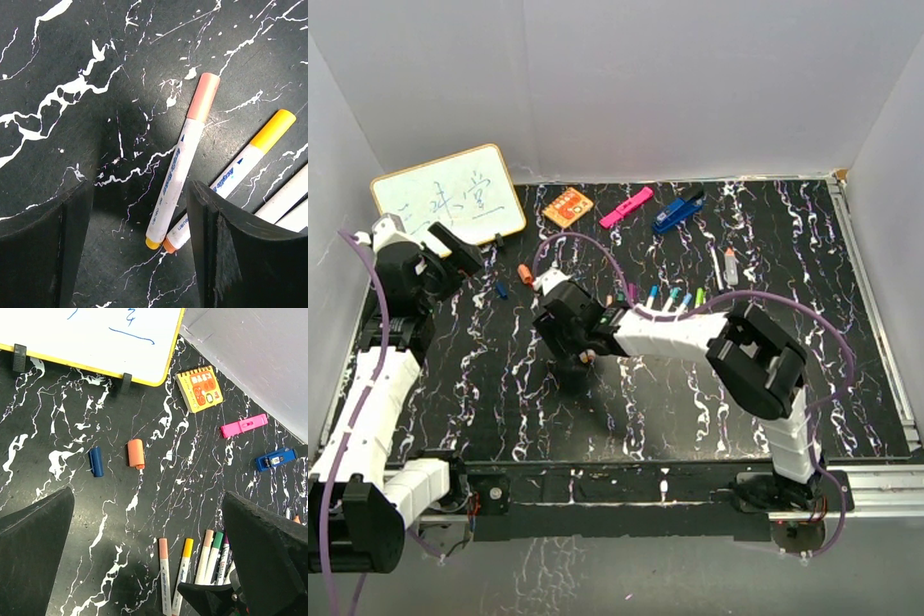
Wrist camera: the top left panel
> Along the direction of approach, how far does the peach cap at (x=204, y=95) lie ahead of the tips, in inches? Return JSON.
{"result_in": 1.9}
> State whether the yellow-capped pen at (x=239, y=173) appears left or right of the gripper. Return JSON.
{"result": "right"}
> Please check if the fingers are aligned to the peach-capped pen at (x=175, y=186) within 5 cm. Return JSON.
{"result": true}
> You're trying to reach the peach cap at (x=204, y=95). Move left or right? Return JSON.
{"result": "right"}
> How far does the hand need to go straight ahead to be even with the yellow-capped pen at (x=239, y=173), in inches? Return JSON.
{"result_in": 0.5}
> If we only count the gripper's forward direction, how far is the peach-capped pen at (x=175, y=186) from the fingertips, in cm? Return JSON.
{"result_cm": 0.8}
